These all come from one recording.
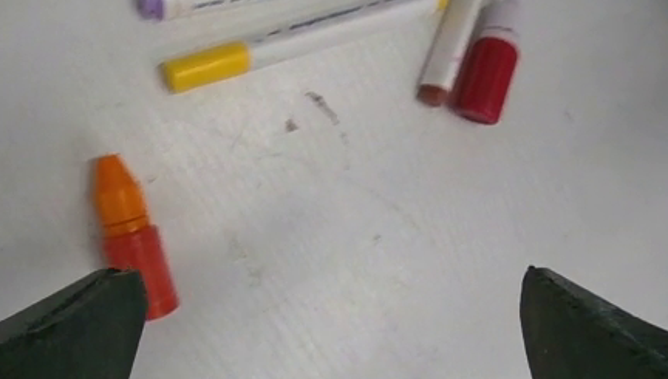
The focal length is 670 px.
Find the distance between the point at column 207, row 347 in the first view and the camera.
roughly 25.8 centimetres
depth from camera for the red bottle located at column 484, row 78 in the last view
roughly 28.5 centimetres
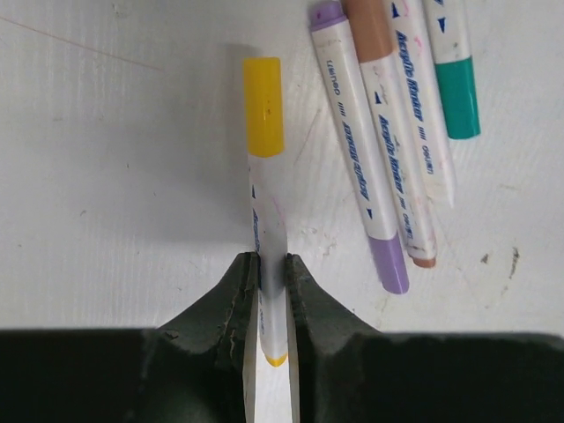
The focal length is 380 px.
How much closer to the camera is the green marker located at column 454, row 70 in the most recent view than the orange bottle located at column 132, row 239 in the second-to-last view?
9.1 centimetres
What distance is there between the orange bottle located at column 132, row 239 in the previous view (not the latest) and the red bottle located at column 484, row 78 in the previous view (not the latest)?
roughly 15.8 centimetres
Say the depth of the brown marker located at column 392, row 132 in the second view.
roughly 14.7 centimetres
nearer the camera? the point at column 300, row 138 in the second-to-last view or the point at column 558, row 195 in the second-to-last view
the point at column 300, row 138 in the second-to-last view
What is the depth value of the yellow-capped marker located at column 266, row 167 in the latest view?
roughly 12.8 centimetres
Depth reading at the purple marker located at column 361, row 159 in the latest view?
roughly 15.1 centimetres
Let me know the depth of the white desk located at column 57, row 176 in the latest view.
roughly 14.5 centimetres
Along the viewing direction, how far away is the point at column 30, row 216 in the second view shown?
roughly 14.9 centimetres
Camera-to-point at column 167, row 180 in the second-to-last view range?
roughly 25.0 centimetres
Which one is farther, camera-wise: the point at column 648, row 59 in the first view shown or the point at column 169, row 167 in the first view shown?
the point at column 648, row 59 in the first view shown
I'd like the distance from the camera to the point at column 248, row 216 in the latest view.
roughly 16.0 centimetres
